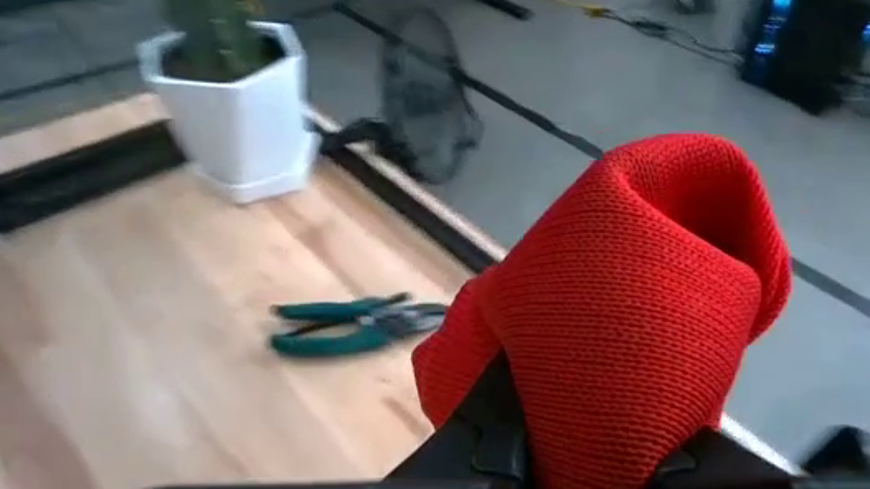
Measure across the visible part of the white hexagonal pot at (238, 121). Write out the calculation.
True span ~ 12.3 cm
Opposite edges: (171, 123), (303, 102)
Span in pixels = sqrt((303 - 171)**2 + (123 - 102)**2) = 134 px
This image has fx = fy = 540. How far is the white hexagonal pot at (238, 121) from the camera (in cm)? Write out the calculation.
Distance = focal length * true span / span in pixels = 540 * 12.3 / 134 = 49.6 cm
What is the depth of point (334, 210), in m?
0.560
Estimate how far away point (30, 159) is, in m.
0.581
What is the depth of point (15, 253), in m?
0.496
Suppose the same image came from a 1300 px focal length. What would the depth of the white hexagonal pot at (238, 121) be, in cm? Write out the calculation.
Distance = focal length * true span / span in pixels = 1300 * 12.3 / 134 = 119.3 cm
